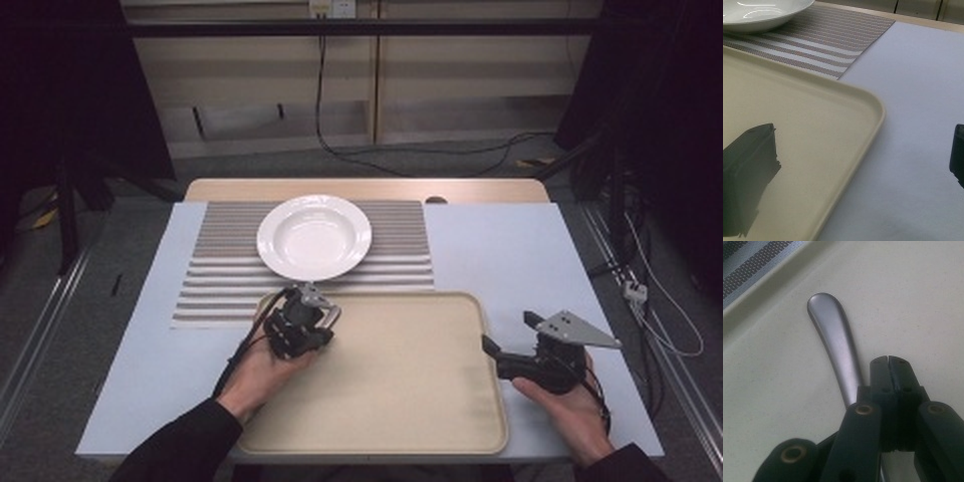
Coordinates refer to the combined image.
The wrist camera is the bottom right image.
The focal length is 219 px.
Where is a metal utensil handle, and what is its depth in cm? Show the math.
Position in the image: (836, 340)
Endpoints: (827, 352), (853, 341)
Apparent size = sqrt((853 - 827)^2 + (352 - 341)^2) = 28 px
Physical size: about 1.5 cm
Distance = focal length * physical size / apparent size = 219 * 1.5 / 28 = 11.7 cm
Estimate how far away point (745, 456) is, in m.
0.104
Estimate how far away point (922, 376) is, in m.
0.116
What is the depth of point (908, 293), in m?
0.130
